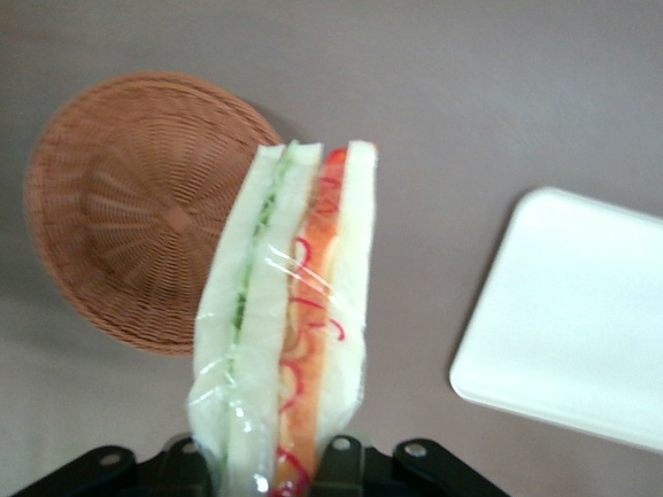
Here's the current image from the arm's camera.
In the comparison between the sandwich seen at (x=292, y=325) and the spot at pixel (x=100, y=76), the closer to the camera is the sandwich seen at (x=292, y=325).
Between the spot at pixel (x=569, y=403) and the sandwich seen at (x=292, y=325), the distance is 539 mm.
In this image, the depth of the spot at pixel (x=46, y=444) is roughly 601 mm.
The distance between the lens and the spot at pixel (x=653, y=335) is 512 mm.
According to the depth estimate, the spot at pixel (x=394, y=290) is 517 mm from the camera.
